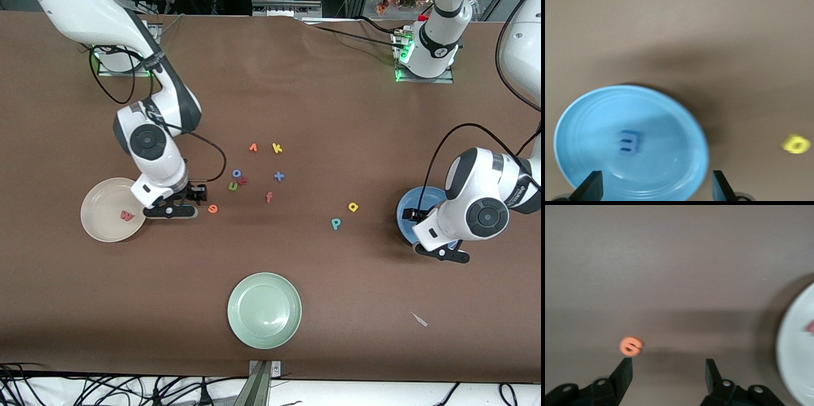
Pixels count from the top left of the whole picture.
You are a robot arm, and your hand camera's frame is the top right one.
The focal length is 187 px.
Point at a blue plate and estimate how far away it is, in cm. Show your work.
Pixel: (582, 126)
Opposite edges: (569, 106), (693, 192)
Span in the image = √((693 - 569)² + (192 - 106)²) = 151 px
True span ≈ 19.4 cm
Depth = focal length · true span / span in the image = 187 · 19.4 / 151 = 24.0 cm
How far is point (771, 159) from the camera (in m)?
0.262
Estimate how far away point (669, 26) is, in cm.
20.5
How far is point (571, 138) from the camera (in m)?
0.243
